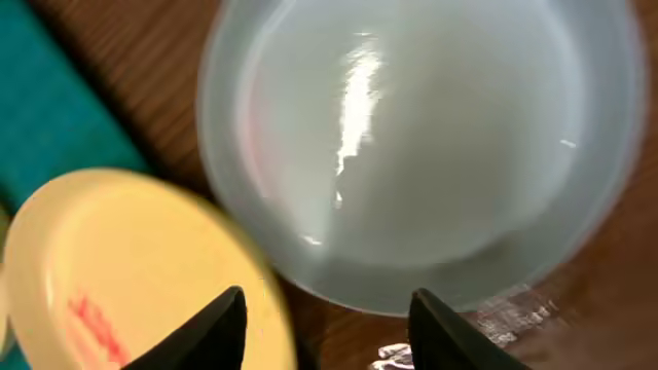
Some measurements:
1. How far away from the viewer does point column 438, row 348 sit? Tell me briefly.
It's about 2.8 in away.
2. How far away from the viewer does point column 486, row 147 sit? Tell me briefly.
It's about 6.4 in away.
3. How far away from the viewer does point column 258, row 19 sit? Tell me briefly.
It's about 6.5 in away.
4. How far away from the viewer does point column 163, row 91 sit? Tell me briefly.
It's about 7.3 in away.
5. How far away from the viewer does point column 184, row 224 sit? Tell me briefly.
It's about 7.3 in away.
